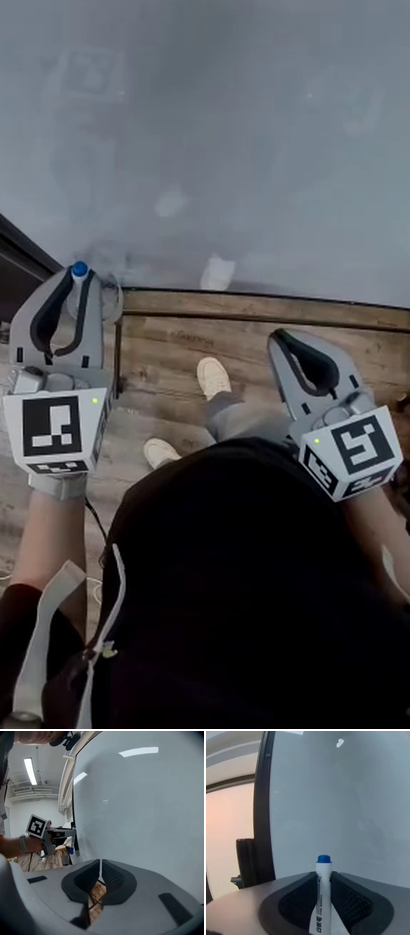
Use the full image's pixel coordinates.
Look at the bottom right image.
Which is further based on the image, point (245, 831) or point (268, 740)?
point (245, 831)

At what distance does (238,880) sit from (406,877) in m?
0.333

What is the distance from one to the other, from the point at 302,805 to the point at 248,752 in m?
0.950

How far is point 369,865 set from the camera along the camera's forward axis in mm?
148

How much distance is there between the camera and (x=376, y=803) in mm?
153

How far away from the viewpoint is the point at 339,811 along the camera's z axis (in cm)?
14.0

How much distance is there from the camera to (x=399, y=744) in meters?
0.191

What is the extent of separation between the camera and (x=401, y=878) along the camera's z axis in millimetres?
166

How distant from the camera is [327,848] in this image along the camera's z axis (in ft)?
0.446

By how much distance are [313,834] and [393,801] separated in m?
0.187

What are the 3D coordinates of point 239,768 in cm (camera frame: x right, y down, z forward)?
(-66.6, -58.6, 77.9)

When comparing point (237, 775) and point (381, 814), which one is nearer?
point (381, 814)

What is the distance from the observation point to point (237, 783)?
3.066 ft

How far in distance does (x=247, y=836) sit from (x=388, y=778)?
1.123 metres

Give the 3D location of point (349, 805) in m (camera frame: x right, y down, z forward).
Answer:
(0.063, -0.042, 0.143)

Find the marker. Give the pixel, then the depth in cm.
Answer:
(323, 911), 10.5 cm

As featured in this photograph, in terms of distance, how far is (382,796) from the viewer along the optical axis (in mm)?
156
